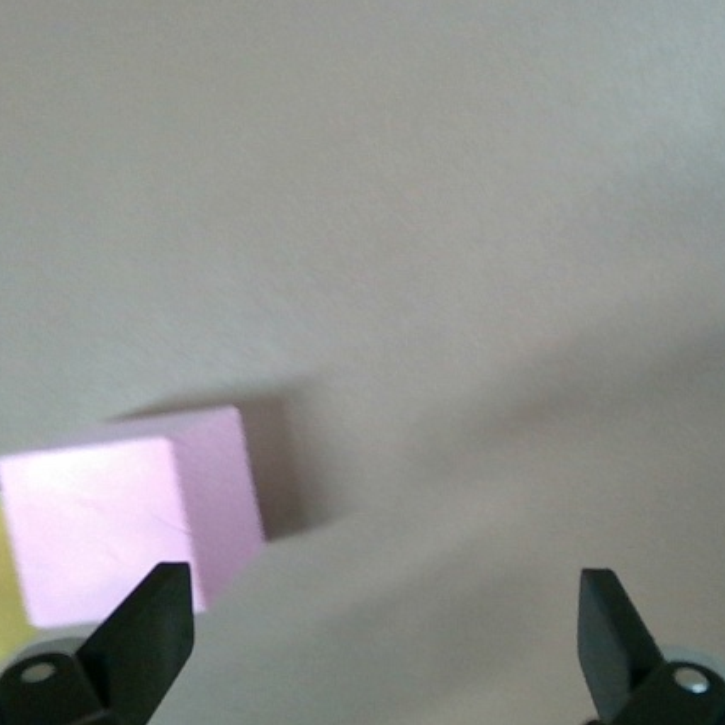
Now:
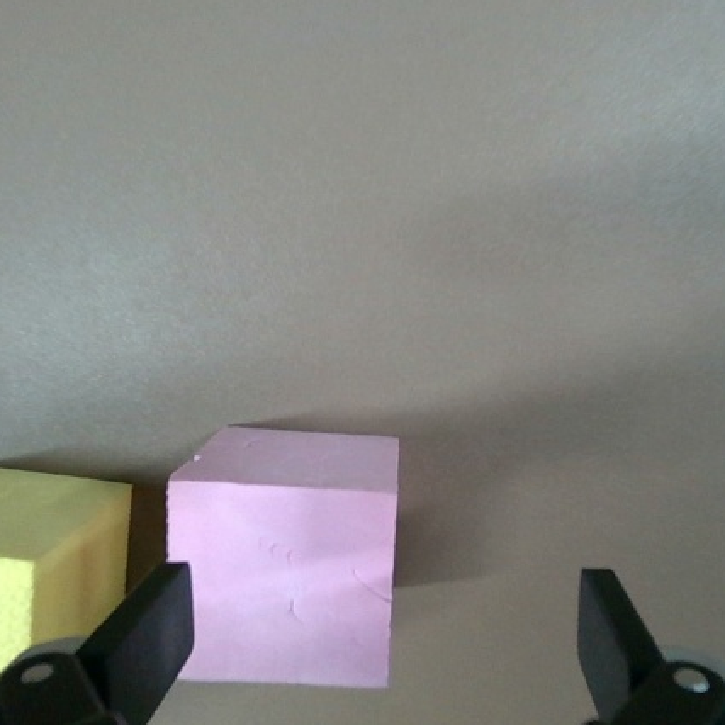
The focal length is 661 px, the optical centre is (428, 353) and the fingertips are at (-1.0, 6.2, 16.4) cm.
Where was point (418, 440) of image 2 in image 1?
[259, 406]
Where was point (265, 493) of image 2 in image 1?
[72, 457]
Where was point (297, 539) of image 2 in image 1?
[102, 490]
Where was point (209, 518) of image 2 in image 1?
[32, 486]
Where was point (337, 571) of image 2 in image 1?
[137, 512]
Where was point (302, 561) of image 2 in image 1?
[109, 508]
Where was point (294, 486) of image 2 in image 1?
[91, 446]
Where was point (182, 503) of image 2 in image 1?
[10, 477]
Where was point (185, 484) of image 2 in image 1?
[10, 460]
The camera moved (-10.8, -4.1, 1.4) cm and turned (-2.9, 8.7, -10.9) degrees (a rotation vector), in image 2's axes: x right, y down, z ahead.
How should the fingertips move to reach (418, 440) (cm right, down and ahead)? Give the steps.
Match in image 1: (259, 406)
Lens distortion: small
With the camera's turn undone = (259, 406) rotated by (2.9, -8.7, 10.9) degrees = (144, 330)
Shift in x = 144 − 418 = -274 px
Pixels from centre = 144 − 428 = -284 px
Depth = (focal length × move right − pixels from centre × move ahead) ÷ shift = (661 × (-10.8) − (-284) × 1.4) ÷ (-274) = (-7138.8 − (-397.6)) ÷ (-274) = -6741.2 ÷ (-274) = 24.6 cm
Right of the camera = (x − centre x) × depth ÷ focal length = (418 − 428) × 24.6 ÷ 661 = -0.4 cm
Down from the camera = (y − centre y) × depth ÷ focal length = (440 − 353) × 24.6 ÷ 661 = 3.2 cm
From the fingertips = (right, down, depth) − fingertips = (-0.4, 3.2, 24.6) − (-1.0, 6.2, 16.4) = (0.6, -3.0, 8.2) cm
Is that point where the fingertips would close? no
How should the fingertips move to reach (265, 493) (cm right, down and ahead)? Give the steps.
Match in image 1: (72, 457)
Lens distortion: small
With the camera's turn undone = (72, 457) rotated by (2.9, -8.7, 10.9) degrees = (-80, 346)
Shift in x = -80 − 265 = -345 px
Pixels from centre = -80 − 428 = -508 px
Depth = (focal length × move right − pixels from centre × move ahead) ÷ shift = (661 × (-10.8) − (-508) × 1.4) ÷ (-345) = (-7138.8 − (-711.2)) ÷ (-345) = -6427.6 ÷ (-345) = 18.6 cm
Right of the camera = (x − centre x) × depth ÷ focal length = (265 − 428) × 18.6 ÷ 661 = -4.6 cm
Down from the camera = (y − centre y) × depth ÷ focal length = (493 − 353) × 18.6 ÷ 661 = 3.9 cm
From the fingertips = (right, down, depth) − fingertips = (-4.6, 3.9, 18.6) − (-1.0, 6.2, 16.4) = (-3.6, -2.3, 2.2) cm
Is that point where the fingertips would close? no
